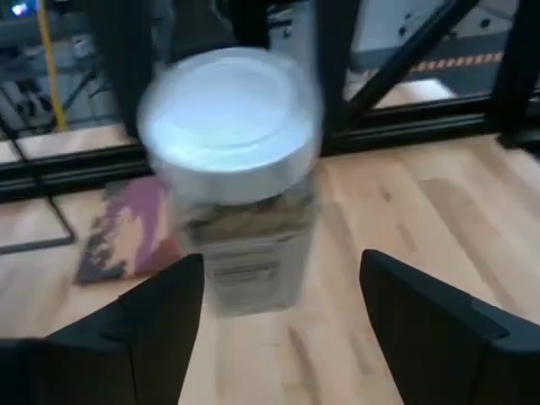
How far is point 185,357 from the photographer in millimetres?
87

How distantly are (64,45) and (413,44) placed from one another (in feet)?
6.66

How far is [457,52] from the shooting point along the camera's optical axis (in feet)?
8.54

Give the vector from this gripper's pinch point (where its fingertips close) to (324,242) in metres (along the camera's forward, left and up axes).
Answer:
(0.242, -0.047, -0.018)

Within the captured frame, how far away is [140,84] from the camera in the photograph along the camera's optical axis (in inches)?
3.39

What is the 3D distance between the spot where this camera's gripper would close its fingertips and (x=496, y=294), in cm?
25.8

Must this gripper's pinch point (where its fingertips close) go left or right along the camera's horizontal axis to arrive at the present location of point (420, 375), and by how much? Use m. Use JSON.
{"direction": "right", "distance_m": 0.027}

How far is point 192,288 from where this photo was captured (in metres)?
0.09

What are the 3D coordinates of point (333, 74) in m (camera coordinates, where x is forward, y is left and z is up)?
(0.078, -0.013, 0.027)

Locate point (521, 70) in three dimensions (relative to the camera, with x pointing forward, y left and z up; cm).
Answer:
(41.7, -27.9, 14.7)

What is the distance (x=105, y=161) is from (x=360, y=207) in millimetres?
337

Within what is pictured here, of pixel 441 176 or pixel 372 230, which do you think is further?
pixel 441 176

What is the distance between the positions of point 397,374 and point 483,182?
37.6 centimetres

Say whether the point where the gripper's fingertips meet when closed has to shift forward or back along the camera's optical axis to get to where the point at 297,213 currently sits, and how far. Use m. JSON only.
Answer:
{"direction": "back", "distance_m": 0.022}

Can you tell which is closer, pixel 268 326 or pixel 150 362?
pixel 150 362

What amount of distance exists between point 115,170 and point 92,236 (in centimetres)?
11.5

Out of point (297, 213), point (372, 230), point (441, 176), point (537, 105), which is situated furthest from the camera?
point (537, 105)

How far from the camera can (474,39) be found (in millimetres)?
2768

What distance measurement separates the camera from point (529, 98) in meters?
0.44

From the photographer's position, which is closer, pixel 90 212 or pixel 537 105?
pixel 90 212

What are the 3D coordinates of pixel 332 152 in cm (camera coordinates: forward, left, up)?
(46.1, -7.7, 6.3)

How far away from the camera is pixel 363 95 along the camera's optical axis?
424 millimetres

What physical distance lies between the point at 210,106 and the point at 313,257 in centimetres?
27.0

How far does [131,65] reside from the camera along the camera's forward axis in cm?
8.3

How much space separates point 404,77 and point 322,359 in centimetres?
31.4

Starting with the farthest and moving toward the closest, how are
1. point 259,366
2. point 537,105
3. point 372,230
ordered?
point 537,105 > point 372,230 > point 259,366

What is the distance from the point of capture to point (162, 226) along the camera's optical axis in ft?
1.23
